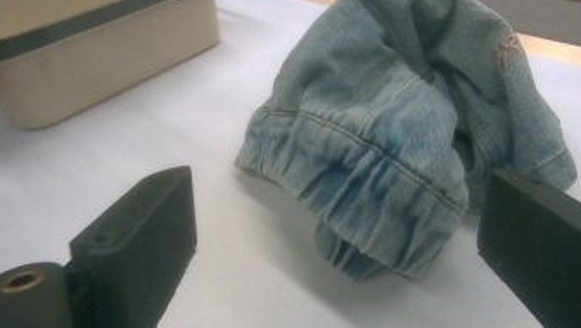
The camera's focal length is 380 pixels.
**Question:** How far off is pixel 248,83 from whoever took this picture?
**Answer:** 40.5 cm

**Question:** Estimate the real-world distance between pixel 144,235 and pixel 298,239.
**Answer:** 18.5 cm

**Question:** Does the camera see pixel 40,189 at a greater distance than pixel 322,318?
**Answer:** yes

